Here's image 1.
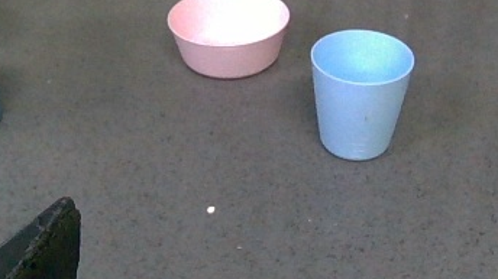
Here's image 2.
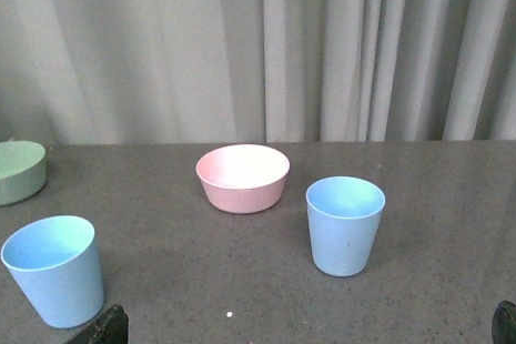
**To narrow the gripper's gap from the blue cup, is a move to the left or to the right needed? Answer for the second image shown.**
right

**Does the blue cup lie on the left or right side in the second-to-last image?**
right

